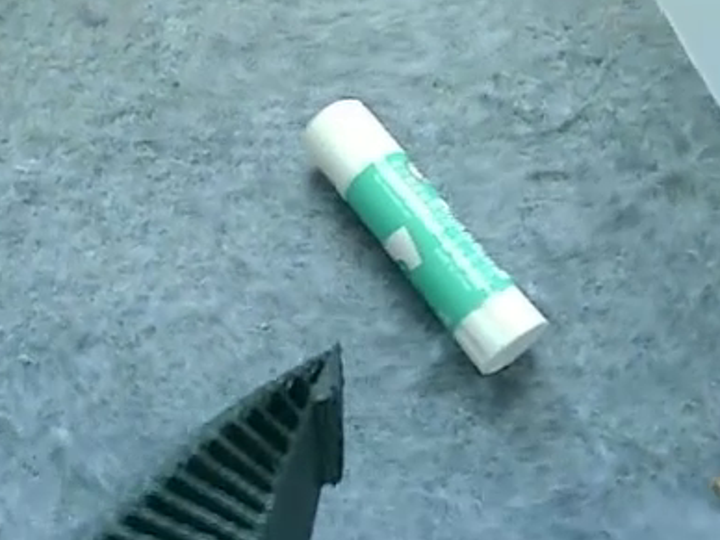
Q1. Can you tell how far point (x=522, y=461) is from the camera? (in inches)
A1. 7.8 in.

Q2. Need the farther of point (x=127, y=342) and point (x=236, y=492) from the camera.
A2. Point (x=127, y=342).

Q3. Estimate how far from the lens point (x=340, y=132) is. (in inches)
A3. 8.5 in.

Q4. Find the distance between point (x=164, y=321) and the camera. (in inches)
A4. 8.6 in.

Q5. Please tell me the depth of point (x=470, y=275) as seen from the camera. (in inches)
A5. 7.9 in.

